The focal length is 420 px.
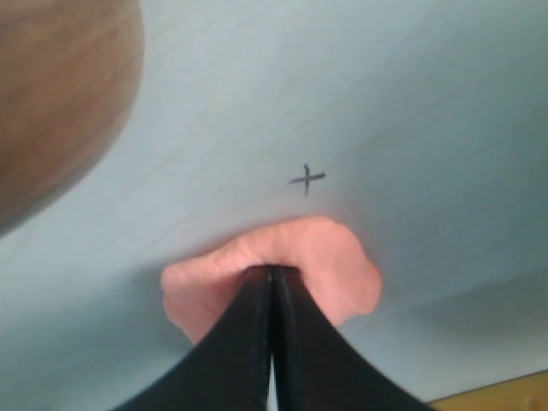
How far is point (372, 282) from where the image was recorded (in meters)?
0.110

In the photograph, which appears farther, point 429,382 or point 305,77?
point 429,382

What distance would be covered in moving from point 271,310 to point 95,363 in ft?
0.220

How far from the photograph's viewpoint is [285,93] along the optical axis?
3.58 inches

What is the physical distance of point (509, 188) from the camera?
9.9cm

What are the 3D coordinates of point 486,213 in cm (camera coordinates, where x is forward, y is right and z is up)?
(10.2, 5.1, -0.7)

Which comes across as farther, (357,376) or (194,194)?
(194,194)

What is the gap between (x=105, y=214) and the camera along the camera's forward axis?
105mm

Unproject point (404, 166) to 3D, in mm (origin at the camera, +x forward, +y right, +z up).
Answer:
(97, 30, 5)

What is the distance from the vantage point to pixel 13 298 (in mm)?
118

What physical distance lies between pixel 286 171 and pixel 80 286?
0.065 m

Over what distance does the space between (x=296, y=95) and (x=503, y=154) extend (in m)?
0.049

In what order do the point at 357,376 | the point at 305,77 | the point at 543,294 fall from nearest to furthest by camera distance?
the point at 357,376 → the point at 305,77 → the point at 543,294

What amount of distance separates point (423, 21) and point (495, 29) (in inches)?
0.57

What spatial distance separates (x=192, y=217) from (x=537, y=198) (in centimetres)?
8.2

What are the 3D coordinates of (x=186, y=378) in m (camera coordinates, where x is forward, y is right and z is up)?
(0.066, -0.013, -0.030)

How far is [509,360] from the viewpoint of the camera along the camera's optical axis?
0.122m

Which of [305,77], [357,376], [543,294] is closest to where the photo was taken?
[357,376]

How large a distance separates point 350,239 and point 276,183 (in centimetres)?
2.4

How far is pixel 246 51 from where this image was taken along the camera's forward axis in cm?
8.8

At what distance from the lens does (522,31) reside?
0.277 feet

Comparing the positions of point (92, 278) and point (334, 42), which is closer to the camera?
point (334, 42)

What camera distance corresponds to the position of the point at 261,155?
97 millimetres
